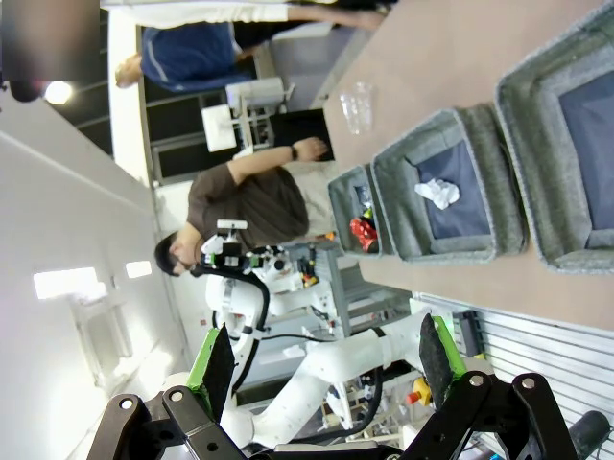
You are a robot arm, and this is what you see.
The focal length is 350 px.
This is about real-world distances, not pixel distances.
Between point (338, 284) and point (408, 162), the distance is 55.6 inches.
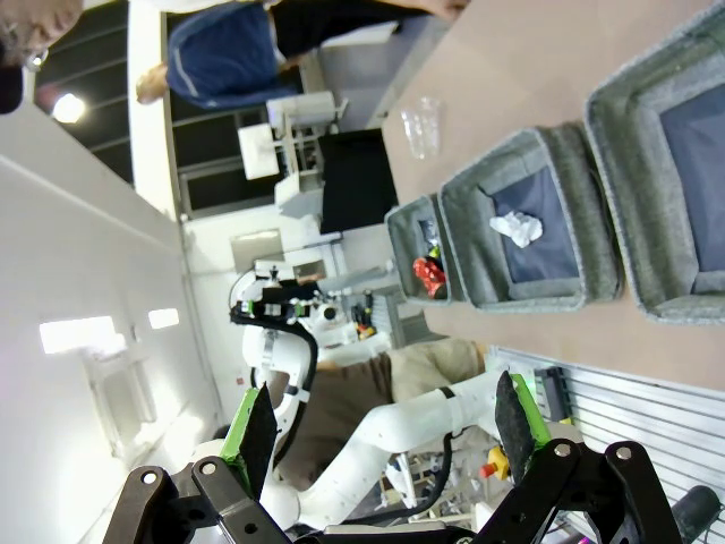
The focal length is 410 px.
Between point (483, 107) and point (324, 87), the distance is 226.5 inches.
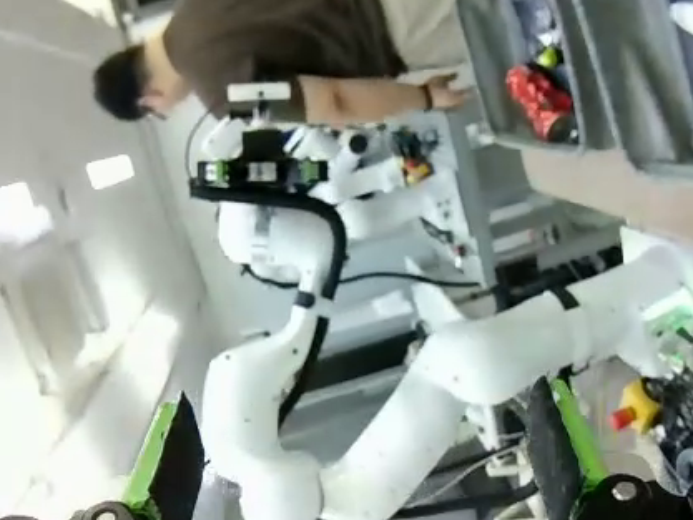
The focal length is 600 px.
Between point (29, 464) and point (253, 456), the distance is 70.5 inches.
